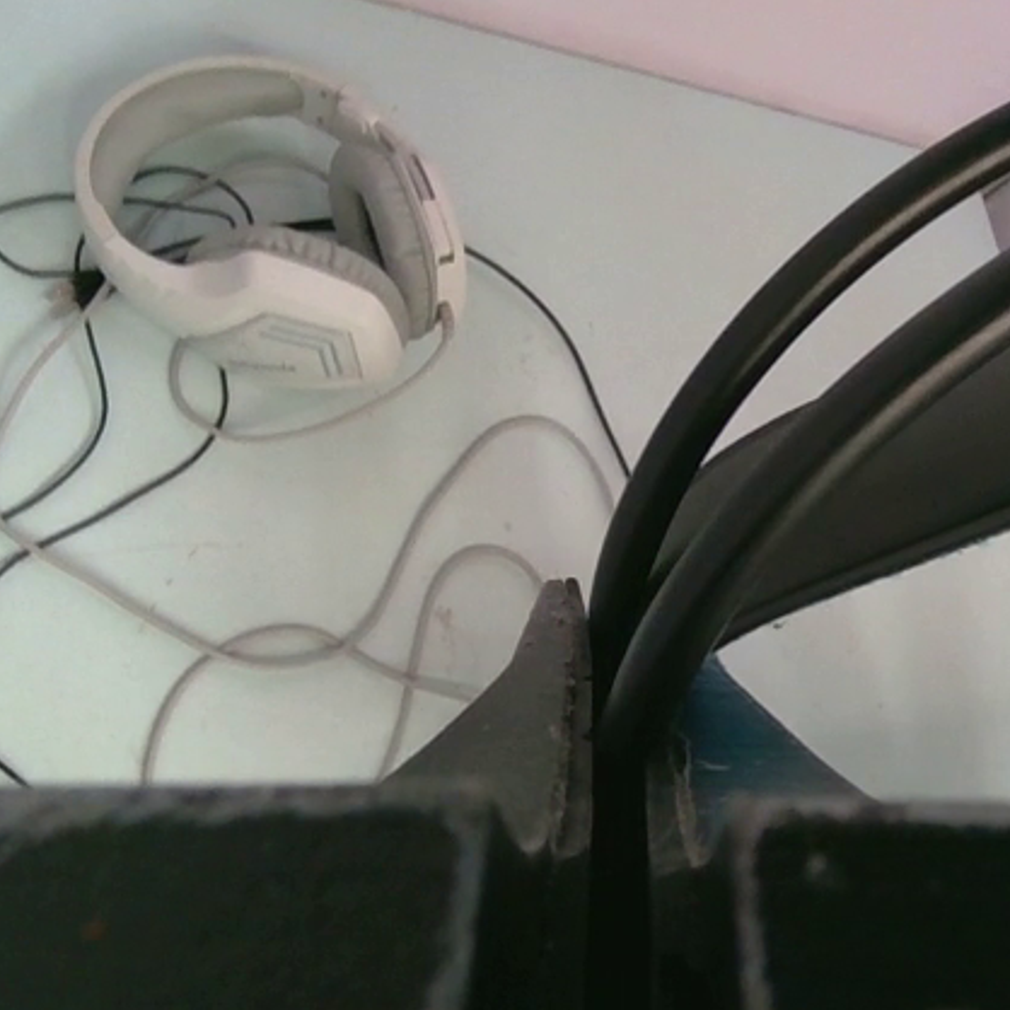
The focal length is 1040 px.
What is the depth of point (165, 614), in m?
0.516
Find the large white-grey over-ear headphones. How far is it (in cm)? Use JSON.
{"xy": [303, 308], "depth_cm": 50.9}
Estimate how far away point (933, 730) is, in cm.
75.4
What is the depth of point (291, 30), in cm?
67.4
